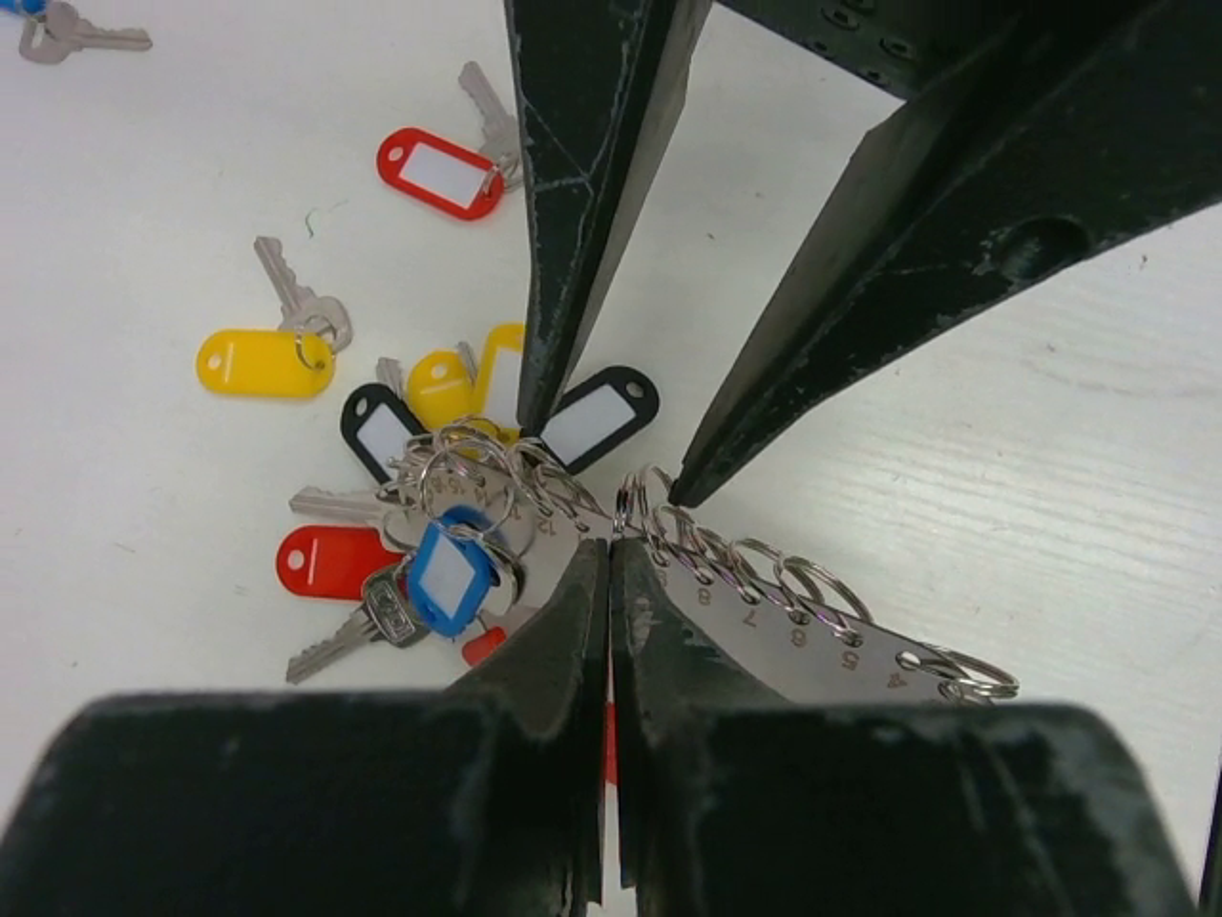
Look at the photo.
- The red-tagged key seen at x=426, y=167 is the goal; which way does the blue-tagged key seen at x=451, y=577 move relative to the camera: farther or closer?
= farther
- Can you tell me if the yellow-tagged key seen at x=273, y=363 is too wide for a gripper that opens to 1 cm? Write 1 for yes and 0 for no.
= 1
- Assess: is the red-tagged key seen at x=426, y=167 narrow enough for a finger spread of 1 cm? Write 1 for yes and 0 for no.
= 0
